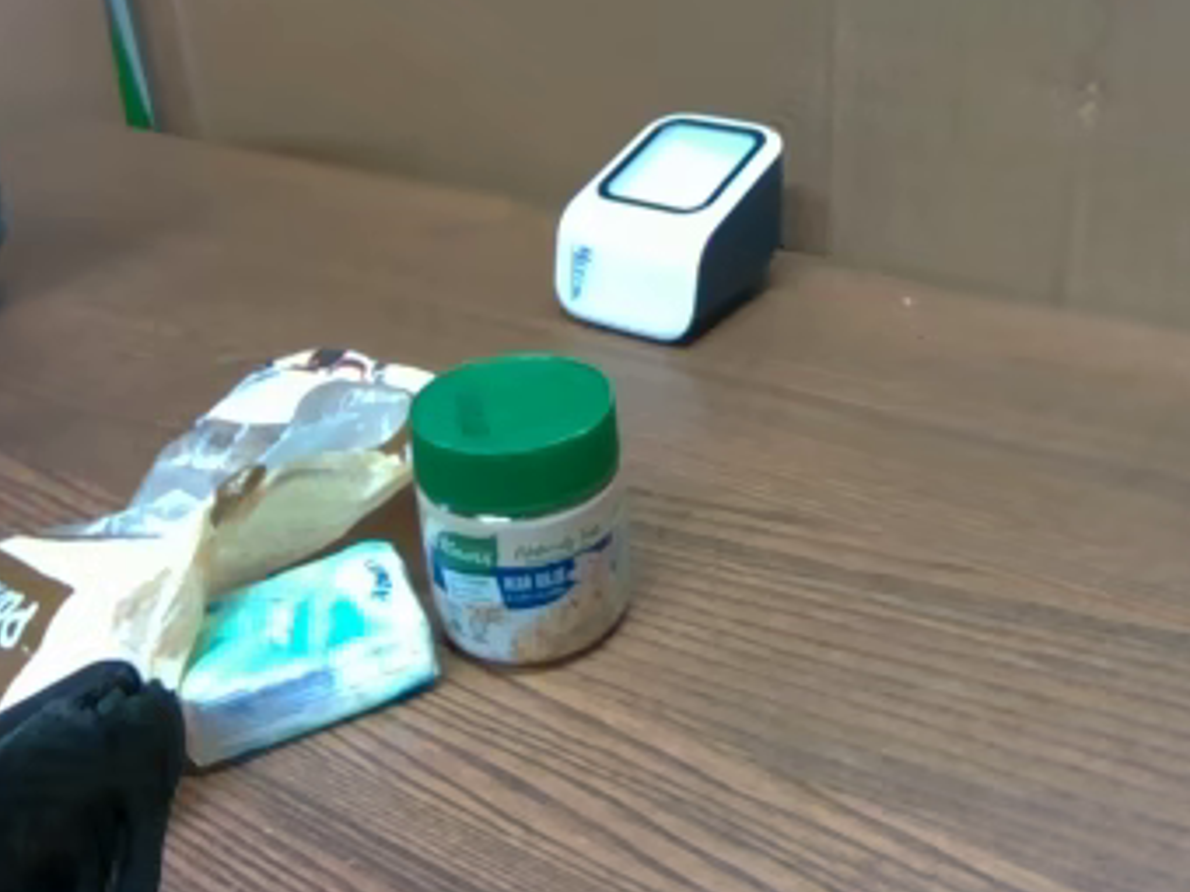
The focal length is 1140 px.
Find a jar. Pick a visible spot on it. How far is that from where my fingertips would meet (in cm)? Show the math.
Where the fingertips would meet: pixel (757, 727), depth ≈ 9.5 cm
Jar: pixel (516, 449), depth ≈ 34.1 cm
Forward = object depth - fingertip depth = 34.1 - 9.5 = 24.6 cm
Right of the fingertips ≈ -7.3 cm
Down from the fingertips ≈ 0.7 cm
Distance = sqrt(forward^2 + right^2 + down^2) = sqrt(24.6^2 + (-7.3)^2 + 0.7^2) = 25.7 cm
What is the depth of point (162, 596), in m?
0.34
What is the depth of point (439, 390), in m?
0.37
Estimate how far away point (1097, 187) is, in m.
0.62
